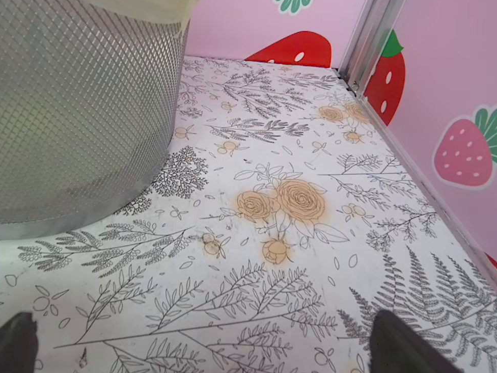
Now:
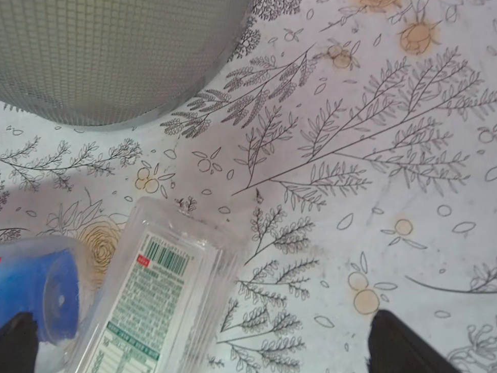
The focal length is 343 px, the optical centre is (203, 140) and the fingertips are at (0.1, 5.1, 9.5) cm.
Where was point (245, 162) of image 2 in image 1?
[86, 313]
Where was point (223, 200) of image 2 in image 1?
[42, 350]
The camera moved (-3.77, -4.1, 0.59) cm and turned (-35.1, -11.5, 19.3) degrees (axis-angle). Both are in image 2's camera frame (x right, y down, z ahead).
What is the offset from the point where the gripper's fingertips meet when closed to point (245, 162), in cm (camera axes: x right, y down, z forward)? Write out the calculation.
Match in image 1: (86, 313)
Lens distortion: small, but non-square pixels can throw off triangulation
Depth ≈ 21.6 cm
Right of the camera = (x − centre x) × depth ÷ focal length = (245 − 203) × 21.6 ÷ 343 = 2.6 cm
Down from the camera = (y − centre y) × depth ÷ focal length = (162 − 140) × 21.6 ÷ 343 = 1.4 cm
Offset = (right, down, depth) − fingertips = (2.6, 1.4, 21.6) − (0.1, 5.1, 9.5) = (2.5, -3.7, 12.1) cm
Between the fingers? no
